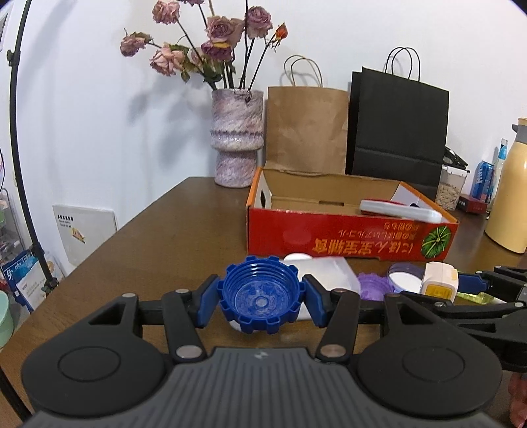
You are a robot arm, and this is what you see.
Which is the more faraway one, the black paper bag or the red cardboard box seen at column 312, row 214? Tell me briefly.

The black paper bag is the more distant one.

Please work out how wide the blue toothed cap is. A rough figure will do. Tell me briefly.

It measures about 5 cm.

